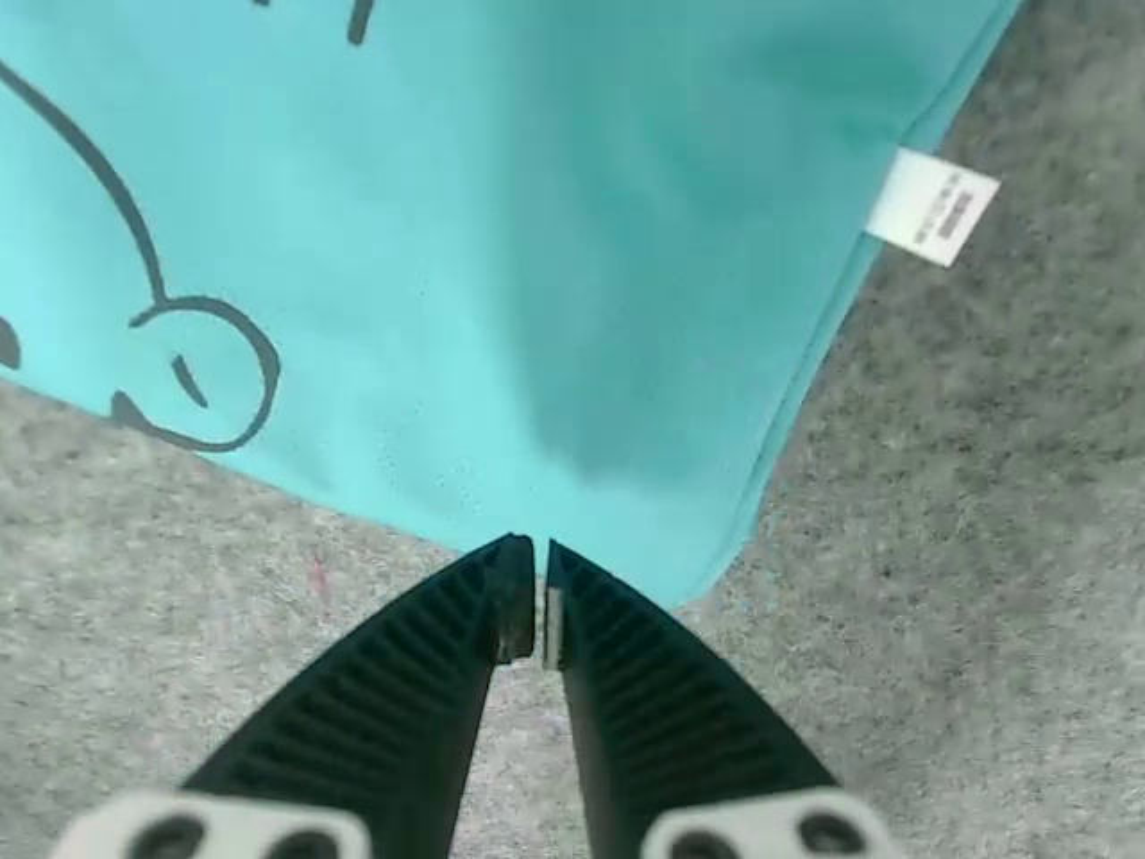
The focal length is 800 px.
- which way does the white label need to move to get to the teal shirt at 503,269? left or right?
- left
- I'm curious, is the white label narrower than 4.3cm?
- yes
